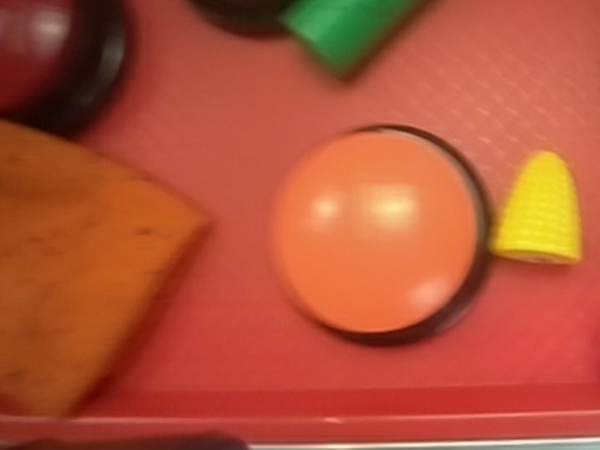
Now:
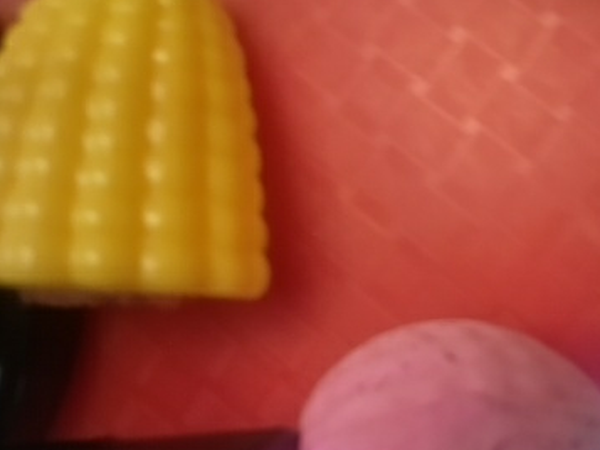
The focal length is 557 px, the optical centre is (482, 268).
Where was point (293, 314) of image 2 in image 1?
[569, 274]
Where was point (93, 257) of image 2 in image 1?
[563, 250]
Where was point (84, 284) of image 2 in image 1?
[560, 256]
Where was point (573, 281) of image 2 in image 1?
out of view
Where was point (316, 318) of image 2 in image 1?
[576, 275]
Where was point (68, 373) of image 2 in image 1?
[487, 288]
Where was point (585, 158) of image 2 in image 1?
out of view
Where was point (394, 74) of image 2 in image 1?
out of view
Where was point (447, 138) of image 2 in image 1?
out of view
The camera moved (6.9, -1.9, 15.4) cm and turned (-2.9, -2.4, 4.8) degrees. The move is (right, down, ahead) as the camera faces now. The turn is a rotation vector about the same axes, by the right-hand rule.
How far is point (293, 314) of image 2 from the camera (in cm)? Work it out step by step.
Match in image 1: (569, 274)
Lens distortion: small
With the camera's turn undone = (569, 274) rotated by (2.9, 2.4, -4.8) degrees = (592, 237)
Disparity in x = 592 − 293 = 299 px
Pixels from centre = 592 − 482 = 110 px
Depth = (focal length × move right − pixels from centre × move ahead) / disparity = (557 × 6.9 − 110 × 15.4) / 299 = (3843.3 − 1694) / 299 = 2149.3 / 299 = 7.2 cm
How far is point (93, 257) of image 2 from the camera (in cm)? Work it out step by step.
Match in image 1: (563, 250)
Lens distortion: too large to triangulate
Depth by eye ≈ 4.5 cm
